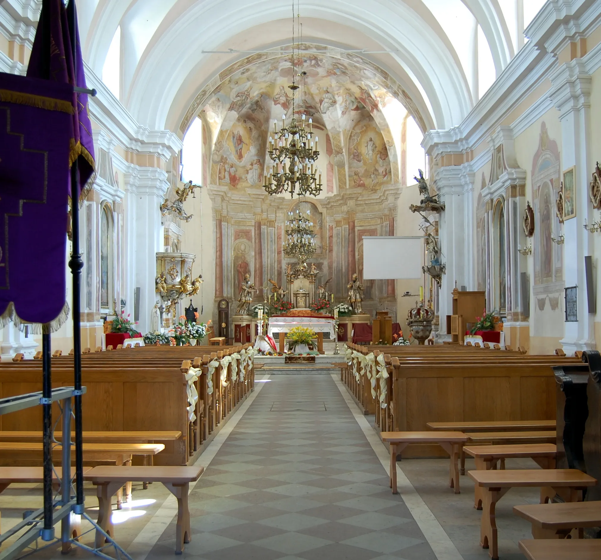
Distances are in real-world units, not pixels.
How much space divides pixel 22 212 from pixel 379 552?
253 centimetres

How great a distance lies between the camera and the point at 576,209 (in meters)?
9.09

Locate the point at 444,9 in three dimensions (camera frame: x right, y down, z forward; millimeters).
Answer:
(3448, -6466, 15391)

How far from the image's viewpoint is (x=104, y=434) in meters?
5.07

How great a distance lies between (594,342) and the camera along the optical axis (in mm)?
8781

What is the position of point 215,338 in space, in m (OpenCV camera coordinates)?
(-2.73, 1.86, 20.67)

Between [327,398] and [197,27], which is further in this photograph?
[197,27]

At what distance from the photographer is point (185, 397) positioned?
554 centimetres

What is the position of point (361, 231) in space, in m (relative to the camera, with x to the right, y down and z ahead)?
(2.35, -1.86, 24.75)

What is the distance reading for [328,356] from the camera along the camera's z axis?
704 inches

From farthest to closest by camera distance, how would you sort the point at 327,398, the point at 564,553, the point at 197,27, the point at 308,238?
the point at 308,238 > the point at 197,27 > the point at 327,398 > the point at 564,553

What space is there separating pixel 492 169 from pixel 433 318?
458 centimetres

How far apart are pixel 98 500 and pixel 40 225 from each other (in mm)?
2357

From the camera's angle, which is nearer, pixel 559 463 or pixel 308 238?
pixel 559 463

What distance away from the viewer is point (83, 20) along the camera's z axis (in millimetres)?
12469

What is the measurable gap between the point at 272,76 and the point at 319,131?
408cm

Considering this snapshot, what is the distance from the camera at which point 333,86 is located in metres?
22.9

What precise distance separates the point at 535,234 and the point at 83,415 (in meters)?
9.05

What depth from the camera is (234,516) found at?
4.22 meters

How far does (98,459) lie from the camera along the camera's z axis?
4273 millimetres

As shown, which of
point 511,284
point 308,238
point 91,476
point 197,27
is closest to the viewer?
point 91,476

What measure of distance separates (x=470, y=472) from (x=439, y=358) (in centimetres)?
354

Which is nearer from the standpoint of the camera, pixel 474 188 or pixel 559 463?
pixel 559 463
